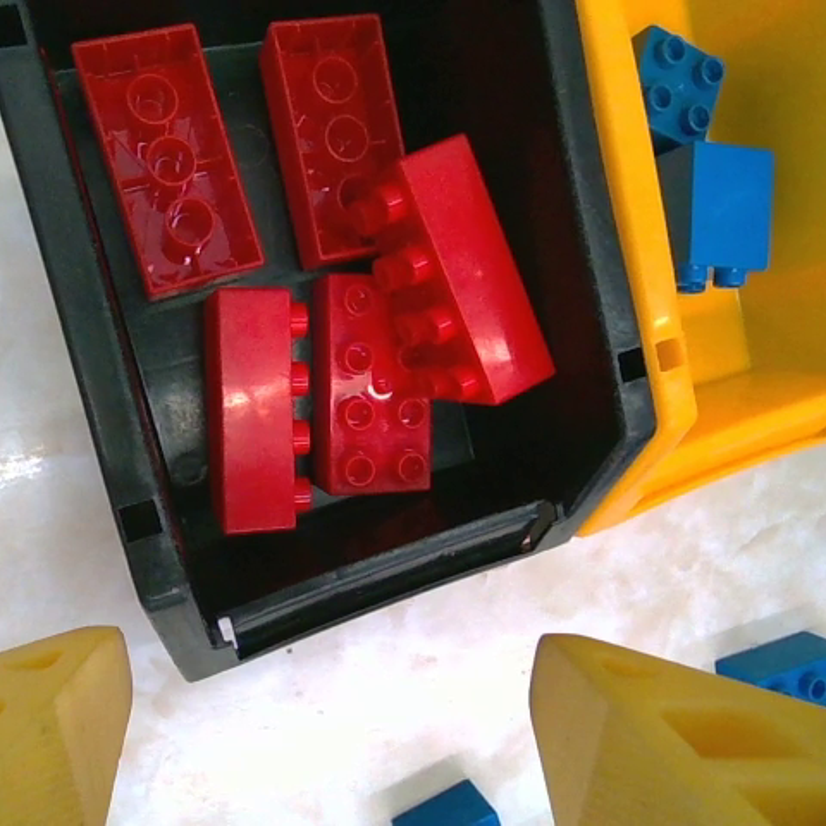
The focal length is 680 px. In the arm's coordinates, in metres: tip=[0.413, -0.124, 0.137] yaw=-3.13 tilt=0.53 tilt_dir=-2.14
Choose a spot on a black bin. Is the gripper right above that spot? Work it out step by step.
Black bin: at (71, 345)
Going straight down, the gripper lands at: (216, 528)
Offset right in the picture ≈ -0.036 m
Offset up in the picture ≈ 0.046 m
Picture right, in the arm's axes = (cos(yaw), sin(yaw)) = (cos(-3.13), sin(-3.13)) = (-1.000, -0.012)
Picture up, in the arm's axes = (-sin(yaw), cos(yaw)) = (0.012, -1.000)
Move = offset right × picture right + offset up × picture up = -0.036 × (-1.000, -0.012) + 0.046 × (0.012, -1.000) = (0.037, -0.046) m
New position = tip + move = (0.413, -0.124) + (0.037, -0.046) = (0.450, -0.170) m
Distance to move = √(0.037² + (-0.046)²) = 0.059 m
Lined up (within 0.02 m)? 0.059 ≥ 0.02, so no
